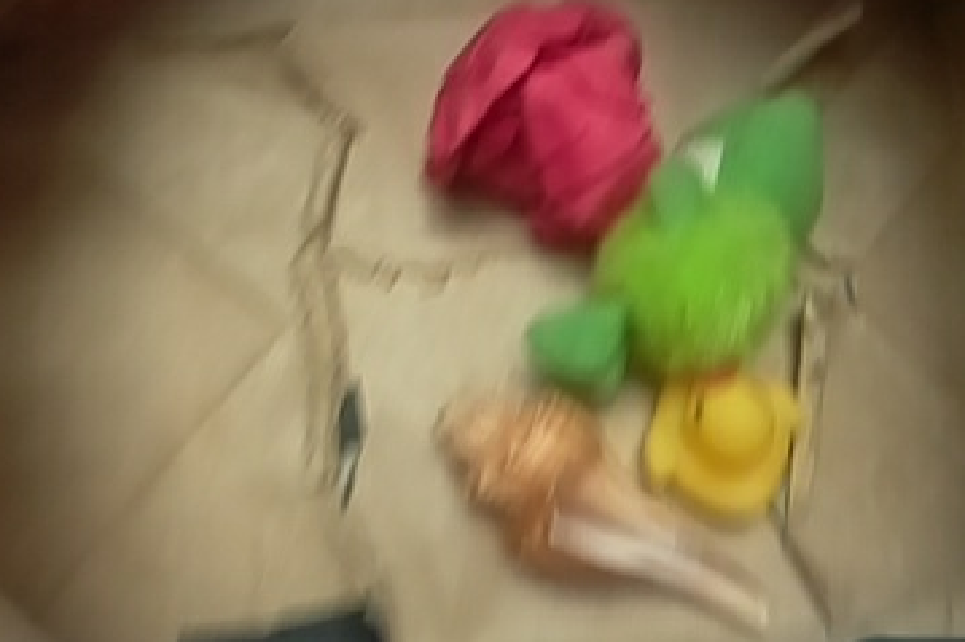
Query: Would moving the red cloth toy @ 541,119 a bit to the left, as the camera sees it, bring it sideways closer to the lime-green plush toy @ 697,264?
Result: no
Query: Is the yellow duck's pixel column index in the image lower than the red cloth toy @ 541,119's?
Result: no
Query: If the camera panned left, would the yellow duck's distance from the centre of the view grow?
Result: yes
